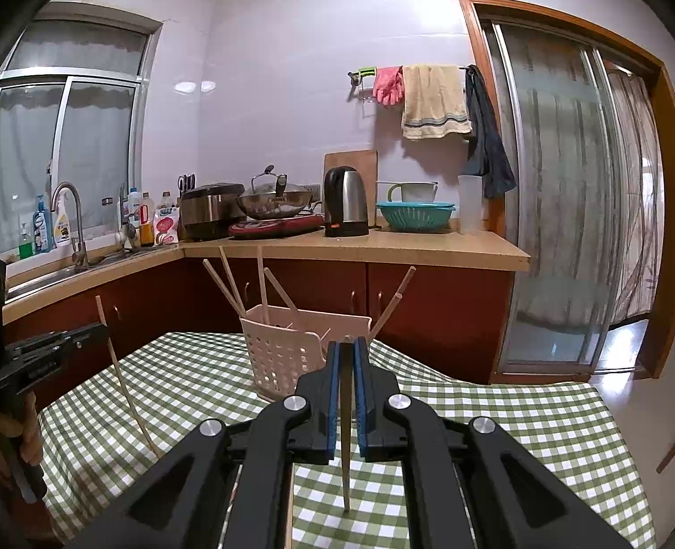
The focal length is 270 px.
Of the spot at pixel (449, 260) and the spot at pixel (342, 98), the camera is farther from the spot at pixel (342, 98).
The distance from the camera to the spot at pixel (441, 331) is 26 in.
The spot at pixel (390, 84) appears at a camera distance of 36 in.
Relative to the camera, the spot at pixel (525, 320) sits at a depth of 50 in.
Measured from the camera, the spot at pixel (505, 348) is 52 in away.
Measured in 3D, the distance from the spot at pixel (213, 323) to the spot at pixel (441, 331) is 32 in.
